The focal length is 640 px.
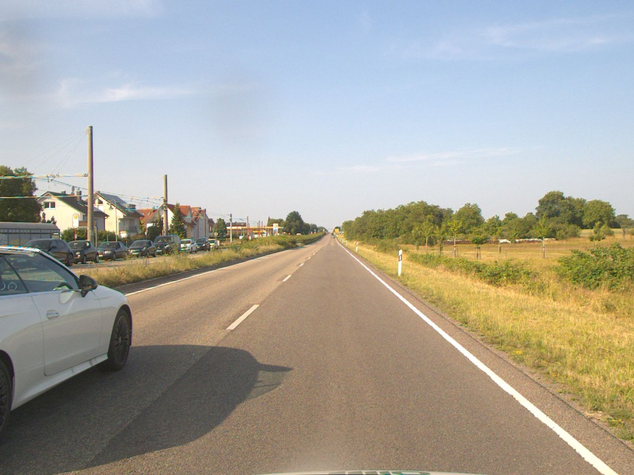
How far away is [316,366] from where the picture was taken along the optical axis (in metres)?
7.99

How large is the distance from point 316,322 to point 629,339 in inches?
220

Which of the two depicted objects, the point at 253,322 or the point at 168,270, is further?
the point at 168,270

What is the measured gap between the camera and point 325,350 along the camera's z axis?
9.24 meters

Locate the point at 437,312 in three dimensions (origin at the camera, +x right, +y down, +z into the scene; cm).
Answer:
(282, 167, 1483)

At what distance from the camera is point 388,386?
22.6 ft

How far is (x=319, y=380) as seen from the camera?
7244 mm

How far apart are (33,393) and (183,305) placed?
10.1 meters

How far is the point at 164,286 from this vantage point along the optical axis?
21.1 metres

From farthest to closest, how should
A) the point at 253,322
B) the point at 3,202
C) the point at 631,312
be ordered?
1. the point at 3,202
2. the point at 631,312
3. the point at 253,322

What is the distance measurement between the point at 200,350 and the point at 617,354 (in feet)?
19.2

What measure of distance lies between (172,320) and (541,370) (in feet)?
23.7

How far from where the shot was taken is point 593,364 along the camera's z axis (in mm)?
8196

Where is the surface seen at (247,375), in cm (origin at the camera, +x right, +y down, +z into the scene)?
(-81, 155, 759)

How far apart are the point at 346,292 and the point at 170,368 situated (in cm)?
1215

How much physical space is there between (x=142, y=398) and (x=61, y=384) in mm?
913

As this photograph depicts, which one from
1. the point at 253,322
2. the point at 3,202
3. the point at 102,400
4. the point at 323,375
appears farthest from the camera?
the point at 3,202

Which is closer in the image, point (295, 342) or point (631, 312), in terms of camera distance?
point (295, 342)

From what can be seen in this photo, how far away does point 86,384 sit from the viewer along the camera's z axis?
6307 millimetres

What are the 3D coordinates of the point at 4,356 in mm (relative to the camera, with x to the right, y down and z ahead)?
(-2244, 819, 4711)

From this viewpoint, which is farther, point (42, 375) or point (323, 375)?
point (323, 375)

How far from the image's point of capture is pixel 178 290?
1955 centimetres

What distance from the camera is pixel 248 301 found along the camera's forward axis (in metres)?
16.5
